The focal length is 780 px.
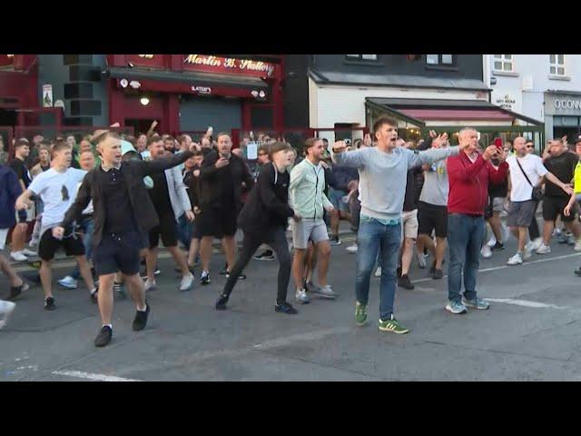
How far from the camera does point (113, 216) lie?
7148 millimetres

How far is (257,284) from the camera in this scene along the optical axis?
10.1 metres

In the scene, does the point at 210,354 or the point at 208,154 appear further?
the point at 208,154

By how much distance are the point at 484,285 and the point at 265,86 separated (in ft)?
47.2

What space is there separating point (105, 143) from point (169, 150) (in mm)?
6607

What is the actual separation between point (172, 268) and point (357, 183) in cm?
323

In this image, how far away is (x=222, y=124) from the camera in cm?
2209

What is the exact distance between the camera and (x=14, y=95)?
1867 centimetres

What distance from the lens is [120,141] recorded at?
24.9 ft

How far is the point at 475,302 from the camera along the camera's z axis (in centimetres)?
814

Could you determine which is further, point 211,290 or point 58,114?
point 58,114

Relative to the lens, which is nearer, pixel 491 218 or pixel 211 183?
pixel 211 183

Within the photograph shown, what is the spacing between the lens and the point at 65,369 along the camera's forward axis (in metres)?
6.44

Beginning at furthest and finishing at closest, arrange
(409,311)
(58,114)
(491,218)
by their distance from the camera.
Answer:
(58,114) > (491,218) > (409,311)

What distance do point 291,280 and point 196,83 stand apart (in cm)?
1130

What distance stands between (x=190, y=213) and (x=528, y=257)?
5.34m

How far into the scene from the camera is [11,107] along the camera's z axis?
18.4 metres

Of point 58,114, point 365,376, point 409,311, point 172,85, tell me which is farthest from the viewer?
point 172,85

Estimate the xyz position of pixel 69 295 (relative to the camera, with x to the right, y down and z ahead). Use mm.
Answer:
(-2681, 941, 9492)

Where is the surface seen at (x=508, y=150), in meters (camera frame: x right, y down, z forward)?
(4.53, -1.40, 16.25)

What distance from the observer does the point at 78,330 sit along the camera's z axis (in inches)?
307

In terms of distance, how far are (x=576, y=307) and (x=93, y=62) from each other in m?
13.7

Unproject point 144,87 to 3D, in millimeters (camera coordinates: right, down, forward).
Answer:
(-3589, -3209, 19281)
